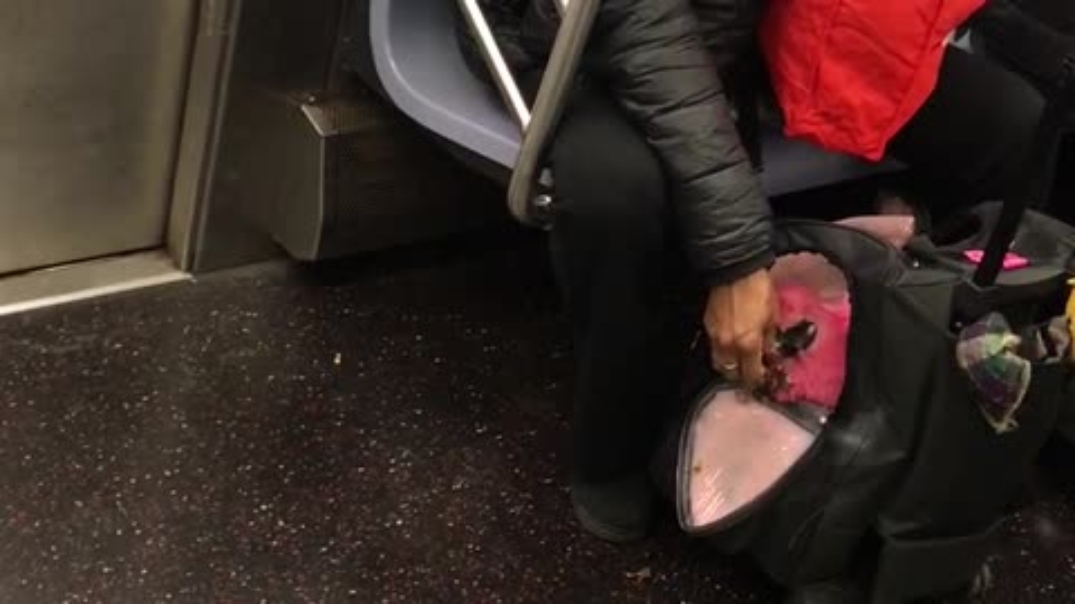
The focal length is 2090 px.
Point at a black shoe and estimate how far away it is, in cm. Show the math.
Position in the image: (614, 508)
Edges: (572, 504), (652, 511)
Apparent size = sqrt((652 - 572)^2 + (511 - 504)^2) = 80 px
Physical size ≈ 11.1 cm
Distance from the camera = focal length * physical size / apparent size = 2090 * 11.1 / 80 = 290.0 cm
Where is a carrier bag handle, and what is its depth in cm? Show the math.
Position in the image: (1024, 193)
Edges: (982, 287), (1064, 104)
Apparent size = sqrt((1064 - 982)^2 + (287 - 104)^2) = 201 px
Physical size ≈ 23.4 cm
Distance from the camera = focal length * physical size / apparent size = 2090 * 23.4 / 201 = 243.3 cm
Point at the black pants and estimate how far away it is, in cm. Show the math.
Position in the image: (641, 242)
Edges: (574, 318), (1017, 77)
Apparent size = sqrt((1017 - 574)^2 + (318 - 77)^2) = 504 px
Physical size ≈ 64.5 cm
Distance from the camera = focal length * physical size / apparent size = 2090 * 64.5 / 504 = 267.5 cm
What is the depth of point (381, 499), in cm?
288.4
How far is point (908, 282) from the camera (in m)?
2.488
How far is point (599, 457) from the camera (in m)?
2.826
